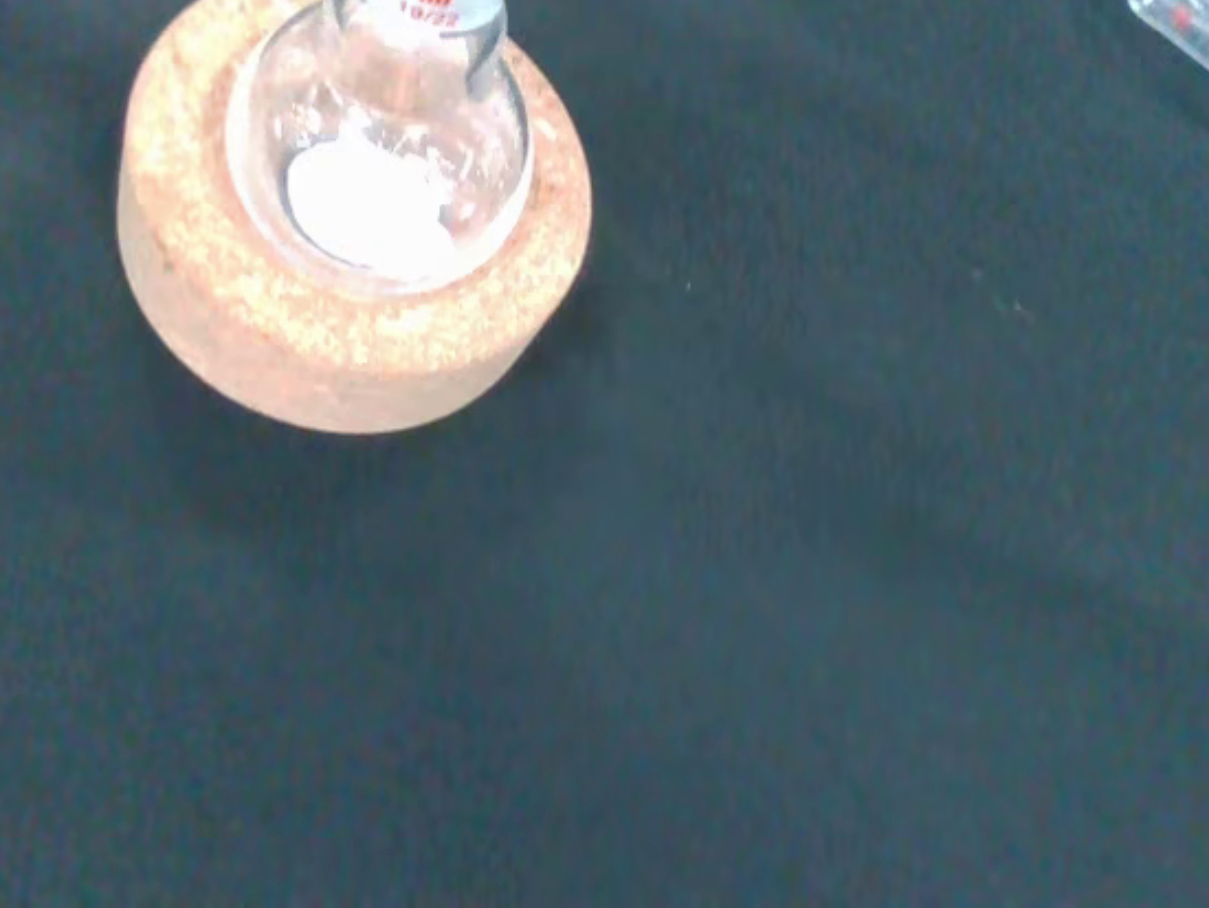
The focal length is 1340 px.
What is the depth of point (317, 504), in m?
0.24
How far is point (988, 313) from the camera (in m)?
0.32
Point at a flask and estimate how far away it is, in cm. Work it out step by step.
Position in the image: (381, 139)
Endpoints: (249, 61), (512, 78)
Apparent size = sqrt((512 - 249)^2 + (78 - 61)^2) = 264 px
True size ≈ 4.3 cm
Depth = focal length * true size / apparent size = 1340 * 4.3 / 264 = 21.8 cm
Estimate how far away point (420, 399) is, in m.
0.23
